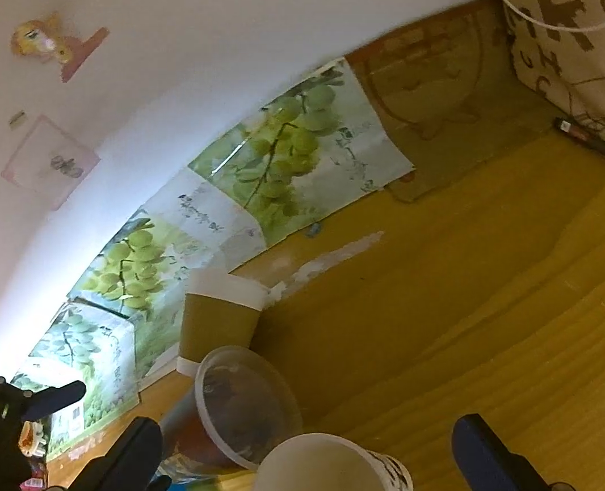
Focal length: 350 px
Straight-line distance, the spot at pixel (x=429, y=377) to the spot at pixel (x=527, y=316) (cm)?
7.6 cm.

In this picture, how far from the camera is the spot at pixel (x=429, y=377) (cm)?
20.0 cm.

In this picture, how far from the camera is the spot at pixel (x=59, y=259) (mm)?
296 mm.

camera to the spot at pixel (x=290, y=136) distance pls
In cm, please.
29.3 cm.

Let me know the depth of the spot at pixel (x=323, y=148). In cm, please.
31.4 cm.

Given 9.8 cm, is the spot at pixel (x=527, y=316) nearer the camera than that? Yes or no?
No.

